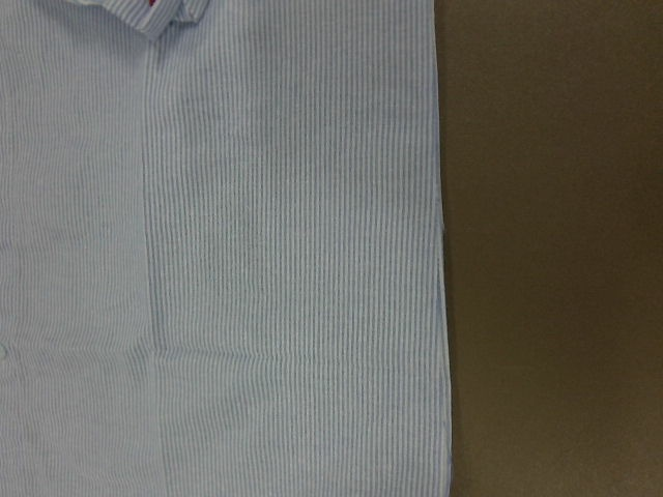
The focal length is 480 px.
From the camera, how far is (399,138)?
0.222 metres

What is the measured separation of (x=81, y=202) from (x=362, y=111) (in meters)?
0.168

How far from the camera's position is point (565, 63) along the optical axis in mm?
202

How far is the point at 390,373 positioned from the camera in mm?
232

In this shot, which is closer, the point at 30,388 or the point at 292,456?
the point at 292,456

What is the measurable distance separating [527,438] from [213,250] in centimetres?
17.8

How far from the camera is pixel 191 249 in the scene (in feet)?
0.841

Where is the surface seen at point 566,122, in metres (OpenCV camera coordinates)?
(0.099, -0.053, 0.203)

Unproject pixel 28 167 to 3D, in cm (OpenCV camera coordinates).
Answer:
(-17.9, -4.7, 28.2)

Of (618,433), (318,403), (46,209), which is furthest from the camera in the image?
(46,209)

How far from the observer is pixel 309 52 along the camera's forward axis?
0.756 feet

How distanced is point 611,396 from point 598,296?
44 millimetres

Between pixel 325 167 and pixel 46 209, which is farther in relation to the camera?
pixel 46 209

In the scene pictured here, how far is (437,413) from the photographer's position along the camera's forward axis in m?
0.226

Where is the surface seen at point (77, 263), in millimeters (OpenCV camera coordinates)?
(-148, 10, 277)

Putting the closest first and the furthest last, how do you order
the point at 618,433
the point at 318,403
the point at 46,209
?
the point at 618,433 < the point at 318,403 < the point at 46,209

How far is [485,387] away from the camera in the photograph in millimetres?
221

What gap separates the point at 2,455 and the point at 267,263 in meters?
0.227

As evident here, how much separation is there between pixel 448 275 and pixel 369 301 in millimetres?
39

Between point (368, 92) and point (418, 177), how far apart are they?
1.83 inches

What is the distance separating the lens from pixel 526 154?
208 millimetres

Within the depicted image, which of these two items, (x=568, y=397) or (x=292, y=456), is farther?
(x=292, y=456)

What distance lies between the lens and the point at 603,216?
0.202 metres
